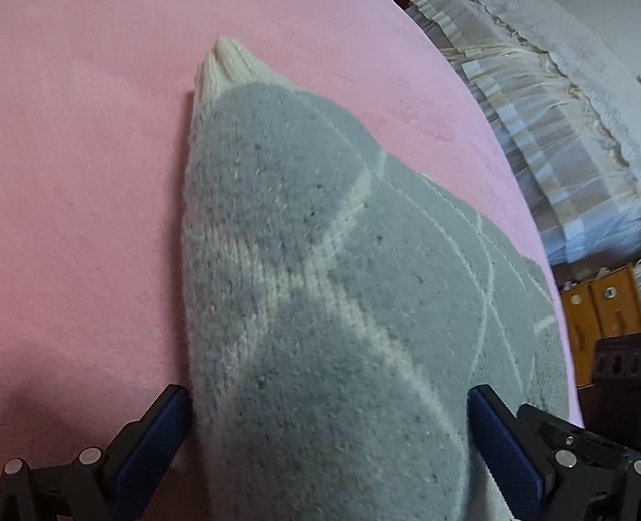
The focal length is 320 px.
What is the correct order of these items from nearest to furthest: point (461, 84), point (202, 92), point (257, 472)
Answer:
point (257, 472)
point (202, 92)
point (461, 84)

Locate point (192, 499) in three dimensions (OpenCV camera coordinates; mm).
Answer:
(-44, 79, 81)

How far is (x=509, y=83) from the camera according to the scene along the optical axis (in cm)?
91.2

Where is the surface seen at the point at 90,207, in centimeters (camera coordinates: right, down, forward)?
(-8.9, -2.3, 10.2)

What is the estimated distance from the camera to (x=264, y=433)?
2.88 inches

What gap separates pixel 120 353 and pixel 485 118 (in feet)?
2.390

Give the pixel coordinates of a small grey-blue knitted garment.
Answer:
[327,283]

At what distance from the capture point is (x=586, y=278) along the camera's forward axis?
0.829m

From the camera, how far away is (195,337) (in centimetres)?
9.2

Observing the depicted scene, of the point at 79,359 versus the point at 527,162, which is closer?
the point at 79,359

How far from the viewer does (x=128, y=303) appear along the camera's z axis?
0.323ft

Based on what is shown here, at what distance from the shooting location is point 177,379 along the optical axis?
97 millimetres

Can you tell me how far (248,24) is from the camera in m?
0.233

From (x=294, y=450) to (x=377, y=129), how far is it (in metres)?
0.254

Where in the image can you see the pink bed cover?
(37, 178)

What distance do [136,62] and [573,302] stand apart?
117.9 cm

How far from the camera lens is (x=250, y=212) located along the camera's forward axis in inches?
3.86

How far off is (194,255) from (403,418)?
81 mm

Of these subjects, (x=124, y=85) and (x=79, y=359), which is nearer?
(x=79, y=359)
